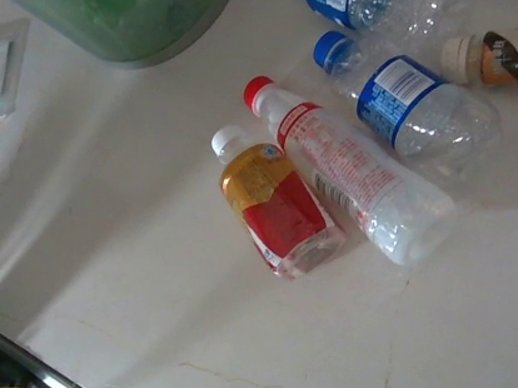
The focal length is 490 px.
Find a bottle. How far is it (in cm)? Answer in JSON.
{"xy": [404, 214], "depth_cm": 30.5}
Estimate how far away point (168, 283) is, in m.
0.442
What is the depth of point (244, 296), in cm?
40.7
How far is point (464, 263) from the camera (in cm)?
34.0
